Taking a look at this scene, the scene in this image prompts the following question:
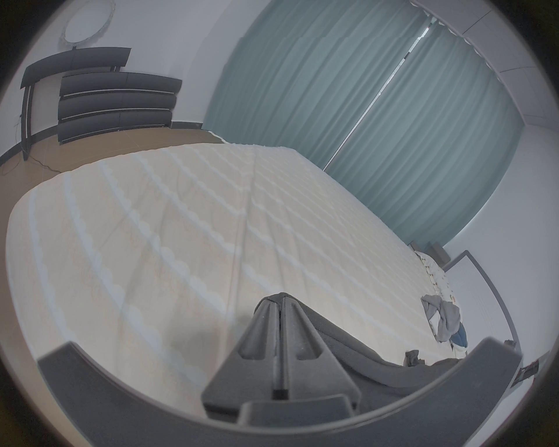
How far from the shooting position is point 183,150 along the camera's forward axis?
0.34 meters

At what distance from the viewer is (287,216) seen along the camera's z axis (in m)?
0.38

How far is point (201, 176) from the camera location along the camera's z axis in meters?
0.31

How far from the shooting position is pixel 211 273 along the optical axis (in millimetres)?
182

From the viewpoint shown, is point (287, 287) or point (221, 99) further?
point (221, 99)

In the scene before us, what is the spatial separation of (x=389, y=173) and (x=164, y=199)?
1.64 m

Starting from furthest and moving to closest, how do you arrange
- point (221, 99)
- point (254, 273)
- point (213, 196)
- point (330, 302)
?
point (221, 99) > point (213, 196) > point (330, 302) > point (254, 273)

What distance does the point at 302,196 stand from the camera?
20.56 inches

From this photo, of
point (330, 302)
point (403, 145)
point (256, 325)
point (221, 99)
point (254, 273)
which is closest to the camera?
point (256, 325)

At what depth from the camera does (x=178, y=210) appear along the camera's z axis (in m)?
0.22

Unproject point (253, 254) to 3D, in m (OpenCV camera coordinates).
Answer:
(-0.040, 0.050, 0.241)

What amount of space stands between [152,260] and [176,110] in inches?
81.09

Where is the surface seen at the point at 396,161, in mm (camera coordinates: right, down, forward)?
(1097, -583, 1120)

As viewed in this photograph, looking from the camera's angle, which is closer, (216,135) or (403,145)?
(403,145)

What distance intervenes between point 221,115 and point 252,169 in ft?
5.76

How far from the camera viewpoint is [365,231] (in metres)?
0.64

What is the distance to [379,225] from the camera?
0.92 meters

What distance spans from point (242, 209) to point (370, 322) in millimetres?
362

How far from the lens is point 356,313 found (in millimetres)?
254

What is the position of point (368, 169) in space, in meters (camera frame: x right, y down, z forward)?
(0.852, -0.516, 1.256)

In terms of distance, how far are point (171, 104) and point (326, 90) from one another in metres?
1.63

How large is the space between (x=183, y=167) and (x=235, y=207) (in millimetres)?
158

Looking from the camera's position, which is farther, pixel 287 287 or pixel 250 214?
pixel 250 214
